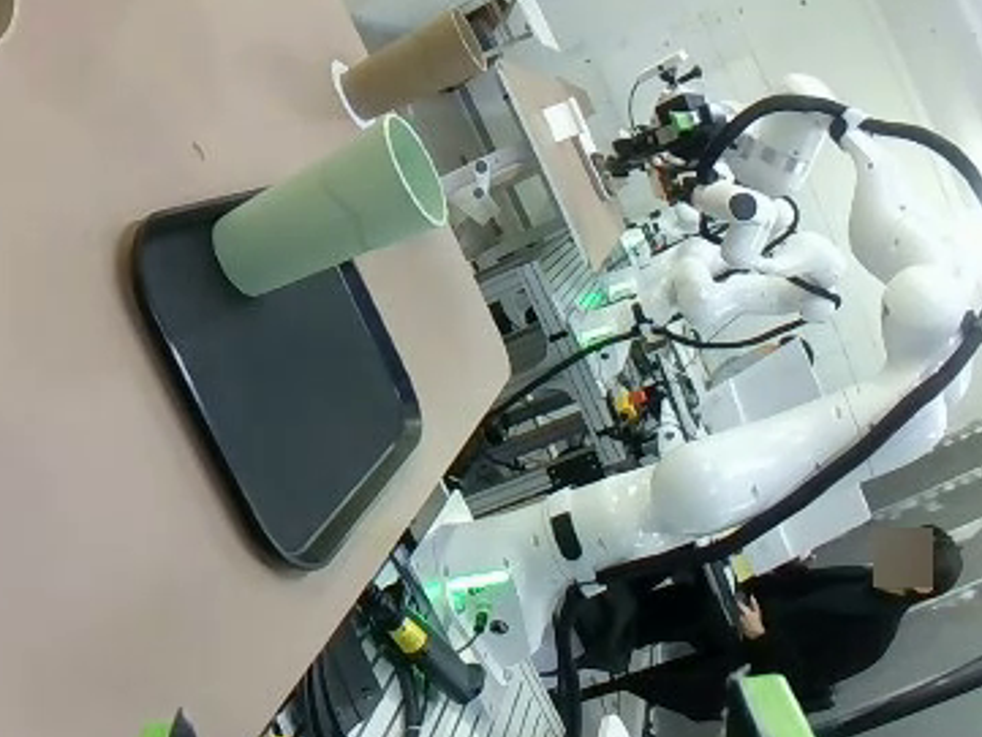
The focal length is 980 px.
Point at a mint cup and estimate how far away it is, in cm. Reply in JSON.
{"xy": [374, 194], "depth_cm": 64.6}
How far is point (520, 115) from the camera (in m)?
2.41
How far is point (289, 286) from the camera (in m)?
0.80
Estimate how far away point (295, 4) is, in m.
1.08
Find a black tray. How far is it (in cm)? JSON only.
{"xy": [295, 384], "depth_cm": 74.2}
